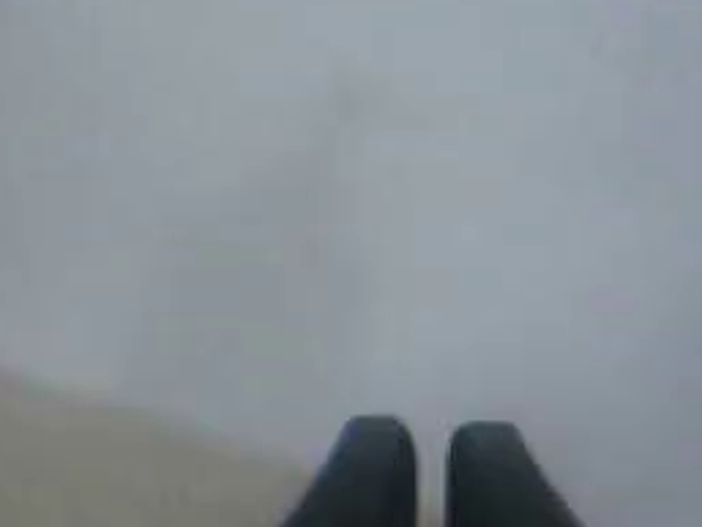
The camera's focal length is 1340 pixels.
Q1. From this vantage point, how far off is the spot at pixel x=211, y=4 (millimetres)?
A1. 540 millimetres.

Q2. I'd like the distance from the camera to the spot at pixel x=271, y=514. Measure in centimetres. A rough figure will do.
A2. 65 centimetres.

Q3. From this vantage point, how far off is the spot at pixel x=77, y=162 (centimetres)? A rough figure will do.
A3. 58 centimetres.

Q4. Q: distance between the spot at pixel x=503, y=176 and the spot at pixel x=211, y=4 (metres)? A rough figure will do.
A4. 0.14 metres.

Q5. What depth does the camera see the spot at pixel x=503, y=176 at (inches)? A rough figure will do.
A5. 22 inches.

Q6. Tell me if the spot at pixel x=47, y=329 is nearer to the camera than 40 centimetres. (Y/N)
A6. N.

